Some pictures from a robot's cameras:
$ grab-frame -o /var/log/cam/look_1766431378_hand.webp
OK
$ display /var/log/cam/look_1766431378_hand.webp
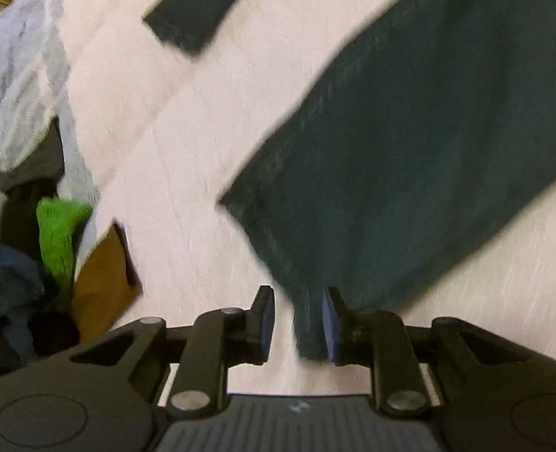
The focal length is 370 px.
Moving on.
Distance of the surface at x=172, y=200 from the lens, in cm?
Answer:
34.8 centimeters
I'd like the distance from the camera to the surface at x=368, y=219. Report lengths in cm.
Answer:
24.6 centimeters
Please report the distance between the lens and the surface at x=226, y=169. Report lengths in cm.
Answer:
31.5 centimeters
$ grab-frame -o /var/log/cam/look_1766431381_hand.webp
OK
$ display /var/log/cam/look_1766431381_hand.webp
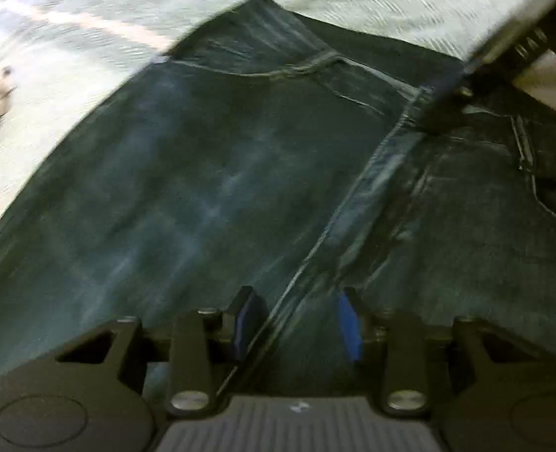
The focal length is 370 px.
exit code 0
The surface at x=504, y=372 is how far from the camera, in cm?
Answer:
6.1 centimeters
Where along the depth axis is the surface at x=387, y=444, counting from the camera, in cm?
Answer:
5.0 centimeters
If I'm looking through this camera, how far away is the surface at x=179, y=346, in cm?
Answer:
8.6 centimeters
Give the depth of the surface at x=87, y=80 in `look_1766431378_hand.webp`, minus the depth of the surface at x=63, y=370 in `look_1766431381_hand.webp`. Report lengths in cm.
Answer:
43.4 centimeters
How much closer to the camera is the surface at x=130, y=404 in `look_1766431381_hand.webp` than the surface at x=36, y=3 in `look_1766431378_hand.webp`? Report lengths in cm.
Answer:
71.9 centimeters
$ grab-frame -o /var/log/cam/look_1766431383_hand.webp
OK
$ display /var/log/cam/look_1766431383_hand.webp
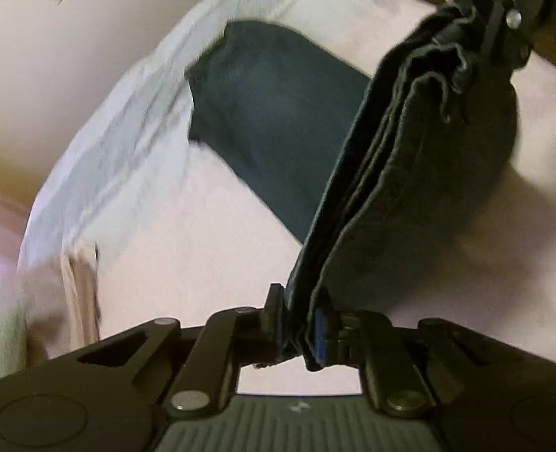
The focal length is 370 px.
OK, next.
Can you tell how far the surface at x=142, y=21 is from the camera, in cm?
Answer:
165.5 centimeters
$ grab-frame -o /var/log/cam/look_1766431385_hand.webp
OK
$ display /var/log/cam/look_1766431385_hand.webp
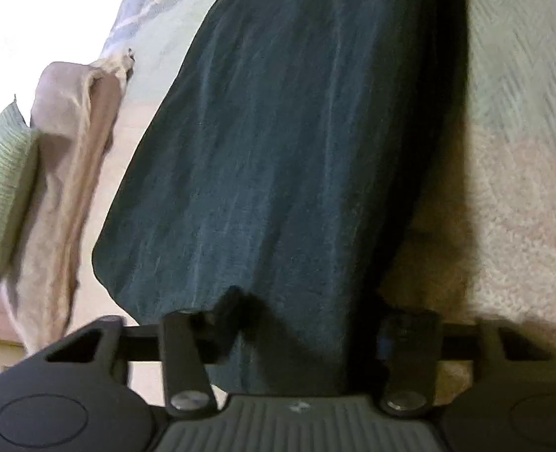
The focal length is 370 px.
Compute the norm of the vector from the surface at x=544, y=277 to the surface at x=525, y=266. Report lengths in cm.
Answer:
0.8 centimeters
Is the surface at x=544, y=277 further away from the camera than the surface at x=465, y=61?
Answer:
no
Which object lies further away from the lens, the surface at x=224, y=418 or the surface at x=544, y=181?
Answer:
the surface at x=544, y=181
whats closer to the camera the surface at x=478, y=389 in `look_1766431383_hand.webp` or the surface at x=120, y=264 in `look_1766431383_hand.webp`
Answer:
the surface at x=478, y=389 in `look_1766431383_hand.webp`
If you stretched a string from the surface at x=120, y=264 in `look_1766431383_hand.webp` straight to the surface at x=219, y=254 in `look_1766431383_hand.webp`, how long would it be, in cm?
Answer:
30.4 centimeters
